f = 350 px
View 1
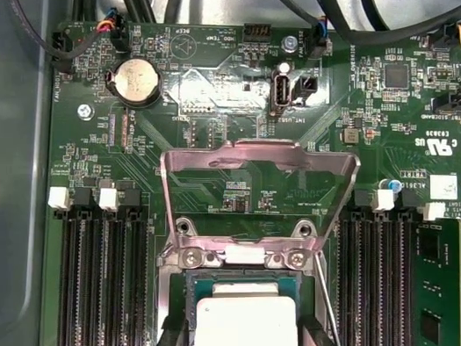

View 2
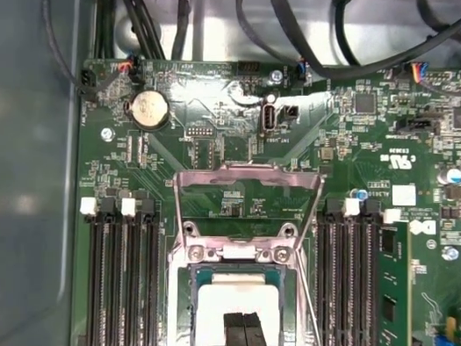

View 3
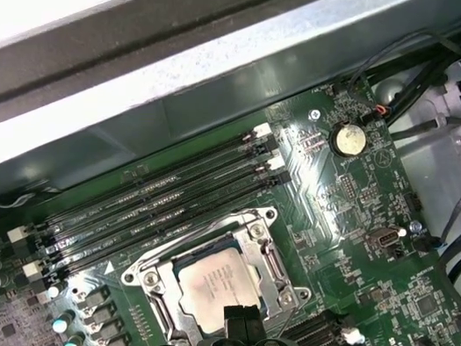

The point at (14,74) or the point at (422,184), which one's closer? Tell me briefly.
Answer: Closer: the point at (14,74)
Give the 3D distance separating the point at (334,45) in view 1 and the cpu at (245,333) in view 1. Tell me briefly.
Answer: It comes to 13.8 cm.
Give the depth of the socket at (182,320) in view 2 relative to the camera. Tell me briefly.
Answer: Around 18.6 cm.
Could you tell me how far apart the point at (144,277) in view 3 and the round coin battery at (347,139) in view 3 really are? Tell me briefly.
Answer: About 15.2 cm.
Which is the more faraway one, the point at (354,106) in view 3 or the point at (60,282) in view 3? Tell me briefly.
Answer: the point at (354,106) in view 3
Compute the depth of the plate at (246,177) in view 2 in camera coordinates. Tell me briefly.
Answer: I'd estimate 19.3 cm.
